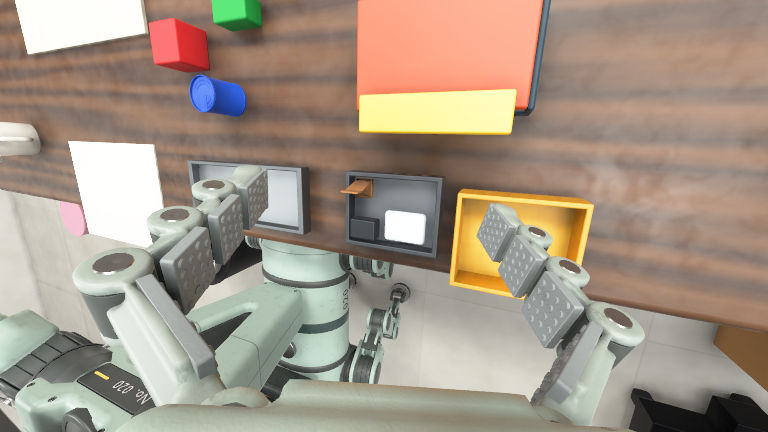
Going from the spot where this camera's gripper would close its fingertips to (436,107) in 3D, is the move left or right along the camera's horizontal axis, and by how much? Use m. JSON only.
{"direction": "right", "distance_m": 0.055}

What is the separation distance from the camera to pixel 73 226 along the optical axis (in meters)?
1.766

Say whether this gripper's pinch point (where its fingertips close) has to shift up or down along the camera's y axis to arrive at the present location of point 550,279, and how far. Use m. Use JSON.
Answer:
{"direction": "down", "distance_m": 0.029}

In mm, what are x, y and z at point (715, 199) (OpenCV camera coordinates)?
(335, -17, 281)

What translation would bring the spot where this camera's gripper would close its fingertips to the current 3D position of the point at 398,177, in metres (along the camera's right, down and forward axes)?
(0.021, -0.045, 0.222)

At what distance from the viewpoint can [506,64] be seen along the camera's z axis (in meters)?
0.265

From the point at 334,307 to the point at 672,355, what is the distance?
3.862 ft

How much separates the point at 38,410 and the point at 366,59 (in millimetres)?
638

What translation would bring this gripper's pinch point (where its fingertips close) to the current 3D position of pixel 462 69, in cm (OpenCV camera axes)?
(8.1, -14.1, 13.0)

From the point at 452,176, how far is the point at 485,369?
3.890 ft

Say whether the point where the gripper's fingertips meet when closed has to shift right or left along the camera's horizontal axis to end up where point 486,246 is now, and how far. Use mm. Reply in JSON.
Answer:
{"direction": "right", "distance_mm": 57}

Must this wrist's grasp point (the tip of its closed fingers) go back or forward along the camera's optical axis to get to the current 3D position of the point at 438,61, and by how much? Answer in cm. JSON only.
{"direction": "forward", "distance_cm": 13.6}

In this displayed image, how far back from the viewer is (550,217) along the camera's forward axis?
0.333m

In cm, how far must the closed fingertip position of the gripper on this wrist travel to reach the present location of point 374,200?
26.3

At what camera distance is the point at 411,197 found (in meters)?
0.390

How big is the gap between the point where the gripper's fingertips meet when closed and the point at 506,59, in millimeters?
217

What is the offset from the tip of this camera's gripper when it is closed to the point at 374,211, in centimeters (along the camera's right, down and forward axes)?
(-1.2, 0.0, 26.6)

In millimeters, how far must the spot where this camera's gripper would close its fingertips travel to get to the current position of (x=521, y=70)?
216

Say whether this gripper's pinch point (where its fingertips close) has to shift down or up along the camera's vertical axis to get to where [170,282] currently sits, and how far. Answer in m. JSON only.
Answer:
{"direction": "down", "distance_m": 0.025}

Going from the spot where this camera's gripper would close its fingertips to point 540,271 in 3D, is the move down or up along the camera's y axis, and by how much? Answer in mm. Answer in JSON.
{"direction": "down", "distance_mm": 29}
